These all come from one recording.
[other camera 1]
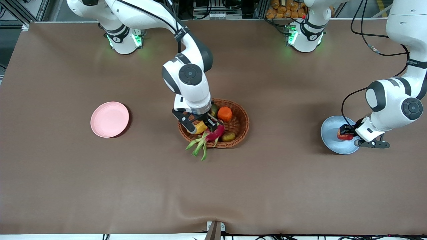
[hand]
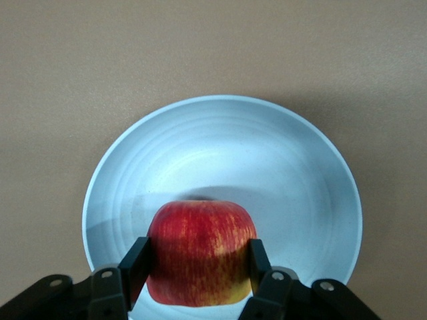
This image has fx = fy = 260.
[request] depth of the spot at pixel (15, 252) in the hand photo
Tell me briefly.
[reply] 22 cm or so.
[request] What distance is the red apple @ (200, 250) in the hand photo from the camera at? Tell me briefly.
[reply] About 14 cm.
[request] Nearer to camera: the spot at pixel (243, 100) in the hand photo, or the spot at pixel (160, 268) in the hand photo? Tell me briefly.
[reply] That would be the spot at pixel (160, 268) in the hand photo.
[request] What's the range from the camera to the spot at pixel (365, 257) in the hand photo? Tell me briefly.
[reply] Depth: 21 cm.
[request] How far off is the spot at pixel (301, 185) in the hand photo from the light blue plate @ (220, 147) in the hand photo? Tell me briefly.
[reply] I get 7 cm.
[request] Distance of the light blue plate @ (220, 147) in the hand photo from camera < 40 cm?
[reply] Yes.
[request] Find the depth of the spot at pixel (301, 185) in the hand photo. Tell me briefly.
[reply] Estimated at 20 cm.
